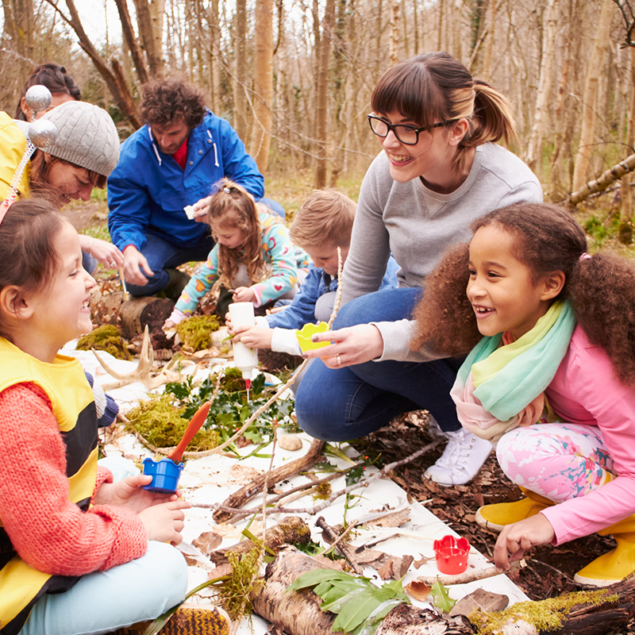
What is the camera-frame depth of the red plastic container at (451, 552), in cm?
181.1
